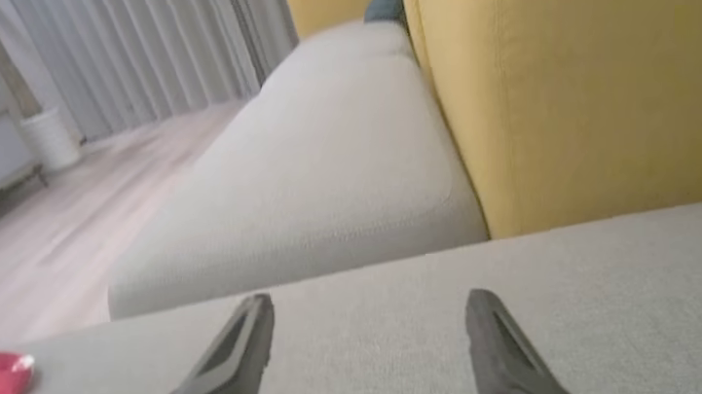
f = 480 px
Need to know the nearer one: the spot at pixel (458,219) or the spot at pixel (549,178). The spot at pixel (549,178)
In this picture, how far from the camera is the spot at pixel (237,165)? About 89 cm
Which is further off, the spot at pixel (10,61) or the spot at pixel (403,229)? The spot at pixel (10,61)
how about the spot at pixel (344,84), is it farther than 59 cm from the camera Yes
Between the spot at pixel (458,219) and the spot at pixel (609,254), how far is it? About 27 cm
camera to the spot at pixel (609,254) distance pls About 38 cm
